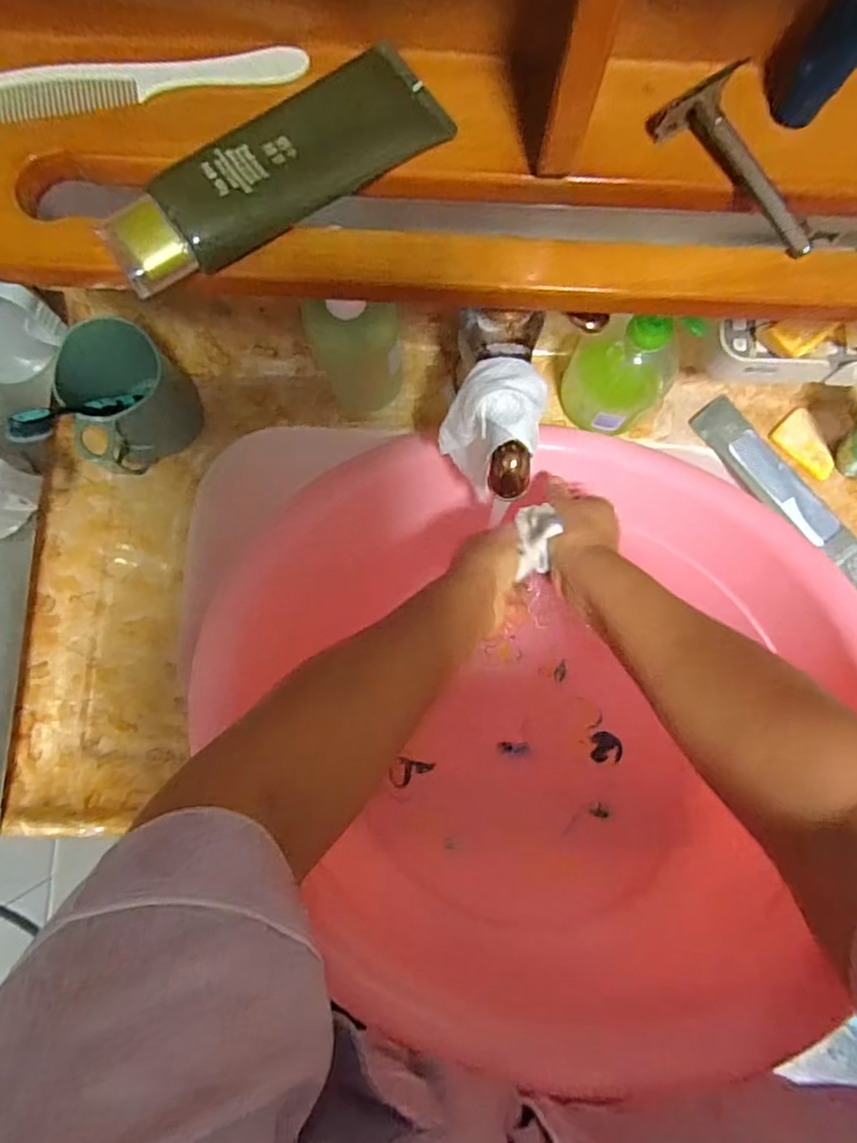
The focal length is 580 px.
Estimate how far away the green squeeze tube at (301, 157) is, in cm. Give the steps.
Endpoints: (119, 264), (425, 87)
Actual size ≈ 16.2 cm
Apparent size = √((425 - 119)² + (264 - 87)²) = 354 px
Depth = focal length × actual size / apparent size = 580 × 16.2 / 354 = 26.5 cm
